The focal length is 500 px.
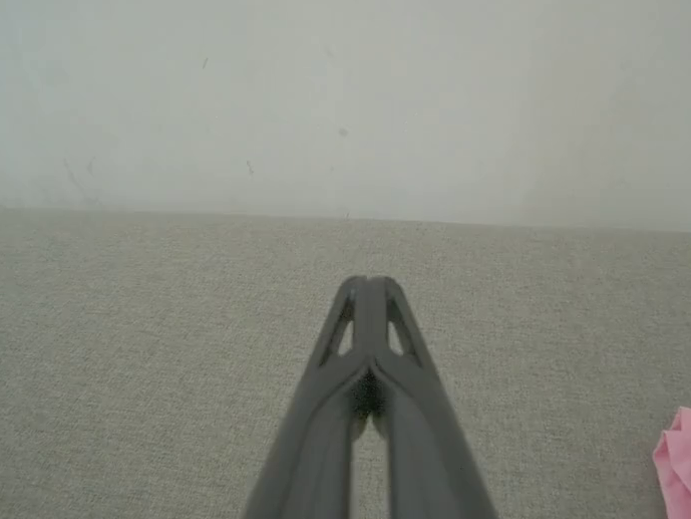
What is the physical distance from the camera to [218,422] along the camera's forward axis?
27.0cm

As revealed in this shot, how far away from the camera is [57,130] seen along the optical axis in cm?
65.4

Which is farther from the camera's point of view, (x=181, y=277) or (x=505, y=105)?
(x=505, y=105)

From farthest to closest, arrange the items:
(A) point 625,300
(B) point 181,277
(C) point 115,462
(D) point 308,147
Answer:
(D) point 308,147 > (B) point 181,277 > (A) point 625,300 > (C) point 115,462

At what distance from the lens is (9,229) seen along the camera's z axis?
1.640 feet

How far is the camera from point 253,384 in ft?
0.949

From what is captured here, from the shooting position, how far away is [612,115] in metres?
0.494

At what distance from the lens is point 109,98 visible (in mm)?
610

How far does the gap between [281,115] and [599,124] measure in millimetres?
353

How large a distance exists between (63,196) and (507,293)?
64.6cm

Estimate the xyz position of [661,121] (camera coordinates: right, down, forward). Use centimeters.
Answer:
(32.8, -14.2, 48.6)

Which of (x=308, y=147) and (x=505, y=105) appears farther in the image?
(x=308, y=147)

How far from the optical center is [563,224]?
0.578 metres

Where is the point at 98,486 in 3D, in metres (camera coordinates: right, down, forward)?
(-0.117, 0.108, 0.245)

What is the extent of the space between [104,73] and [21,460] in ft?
1.571

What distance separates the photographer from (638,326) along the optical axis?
1.043 feet

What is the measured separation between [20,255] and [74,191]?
0.301 meters

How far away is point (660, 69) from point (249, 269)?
43.8cm

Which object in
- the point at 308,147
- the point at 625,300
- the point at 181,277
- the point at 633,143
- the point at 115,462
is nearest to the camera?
the point at 115,462

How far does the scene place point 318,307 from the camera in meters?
0.347

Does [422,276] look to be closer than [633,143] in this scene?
Yes

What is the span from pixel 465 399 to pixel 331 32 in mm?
398

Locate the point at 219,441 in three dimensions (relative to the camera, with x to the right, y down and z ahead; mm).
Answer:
(-64, 92, 260)
